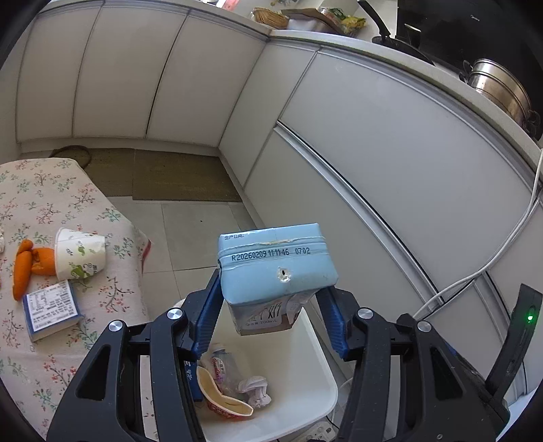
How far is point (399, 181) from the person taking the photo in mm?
376

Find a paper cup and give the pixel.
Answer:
[79,253]

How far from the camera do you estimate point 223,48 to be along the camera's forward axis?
665 millimetres

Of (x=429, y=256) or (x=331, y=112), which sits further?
(x=331, y=112)

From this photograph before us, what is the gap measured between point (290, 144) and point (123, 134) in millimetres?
777

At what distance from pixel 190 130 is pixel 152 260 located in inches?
26.82

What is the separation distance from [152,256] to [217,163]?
69.0 centimetres

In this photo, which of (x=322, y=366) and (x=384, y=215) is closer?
(x=322, y=366)

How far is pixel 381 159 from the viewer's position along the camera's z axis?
40.6 cm

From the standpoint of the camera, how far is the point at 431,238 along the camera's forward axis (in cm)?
32.3

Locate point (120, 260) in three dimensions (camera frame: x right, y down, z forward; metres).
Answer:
(-0.223, 0.057, 0.248)

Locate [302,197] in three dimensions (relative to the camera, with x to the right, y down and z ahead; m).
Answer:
(0.090, -0.072, 0.600)

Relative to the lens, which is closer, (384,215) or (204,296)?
(204,296)

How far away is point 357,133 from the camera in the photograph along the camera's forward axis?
0.448 meters

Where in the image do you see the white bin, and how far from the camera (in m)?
[319, 360], 0.276 m

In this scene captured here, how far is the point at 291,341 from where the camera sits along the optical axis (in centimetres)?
33.7

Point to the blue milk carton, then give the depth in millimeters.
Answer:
(277, 268), 88 millimeters

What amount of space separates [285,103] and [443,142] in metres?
0.524

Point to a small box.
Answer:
(51, 309)

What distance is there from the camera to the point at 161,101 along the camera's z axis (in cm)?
72.6

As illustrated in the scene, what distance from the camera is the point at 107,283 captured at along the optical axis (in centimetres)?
21.2
